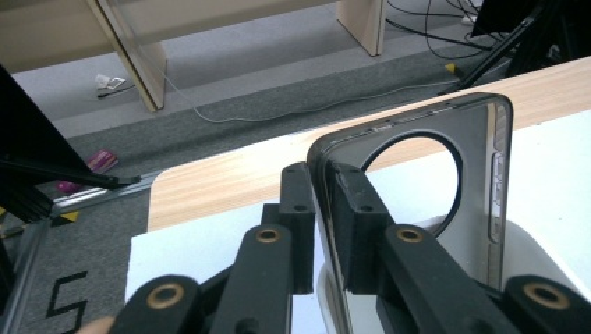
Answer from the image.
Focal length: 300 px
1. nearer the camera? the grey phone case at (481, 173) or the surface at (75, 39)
grey phone case at (481, 173)
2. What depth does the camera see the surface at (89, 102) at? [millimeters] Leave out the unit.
1705
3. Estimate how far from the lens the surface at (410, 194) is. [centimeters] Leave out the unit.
26.4
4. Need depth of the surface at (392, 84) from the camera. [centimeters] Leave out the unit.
145.9
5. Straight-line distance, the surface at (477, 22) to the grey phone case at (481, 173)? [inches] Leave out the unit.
59.6
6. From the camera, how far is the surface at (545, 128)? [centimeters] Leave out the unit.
29.8
